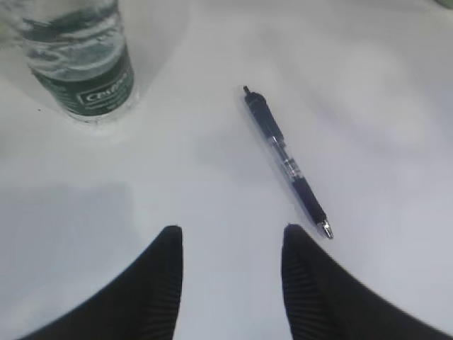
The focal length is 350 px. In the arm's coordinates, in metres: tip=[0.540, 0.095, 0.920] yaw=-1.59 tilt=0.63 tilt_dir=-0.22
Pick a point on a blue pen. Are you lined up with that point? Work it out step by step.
Blue pen: at (286, 161)
Where the gripper would land if lowered vertically: (201, 247)
Error right in the image ≈ 0.069 m
Error up in the image ≈ 0.070 m
Image right, in the arm's axes = (cos(yaw), sin(yaw)) = (cos(-1.59), sin(-1.59)) = (-0.019, -1.000)
Image up, in the arm's axes = (-sin(yaw), cos(yaw)) = (1.000, -0.019)
Move = error right × image right + error up × image up = 0.069 × (-0.019, -1.000) + 0.070 × (1.000, -0.019) = (0.069, -0.070) m
Goal = tip + move = (0.540, 0.095) + (0.069, -0.070) = (0.609, 0.025) m
Distance to move = √(0.069² + (-0.070)²) = 0.098 m
Lined up (within 0.02 m)? 0.098 ≥ 0.02, so no
